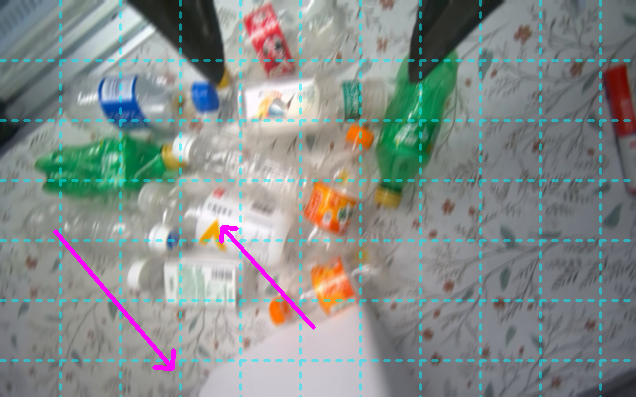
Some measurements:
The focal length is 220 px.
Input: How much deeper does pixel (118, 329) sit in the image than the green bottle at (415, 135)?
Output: 118 mm.
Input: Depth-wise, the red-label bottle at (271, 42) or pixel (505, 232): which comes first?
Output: The red-label bottle at (271, 42).
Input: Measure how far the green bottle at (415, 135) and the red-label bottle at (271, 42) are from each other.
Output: 170 mm.
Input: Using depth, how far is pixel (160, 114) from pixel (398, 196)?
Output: 292 mm.
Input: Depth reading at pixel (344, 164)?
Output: 249 mm.
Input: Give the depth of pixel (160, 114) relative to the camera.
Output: 261 mm.
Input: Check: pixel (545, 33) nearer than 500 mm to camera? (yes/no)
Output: Yes.
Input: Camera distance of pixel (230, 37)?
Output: 277 mm.
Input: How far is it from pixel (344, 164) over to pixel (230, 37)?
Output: 208 mm.
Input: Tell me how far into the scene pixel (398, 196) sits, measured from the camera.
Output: 255 mm.
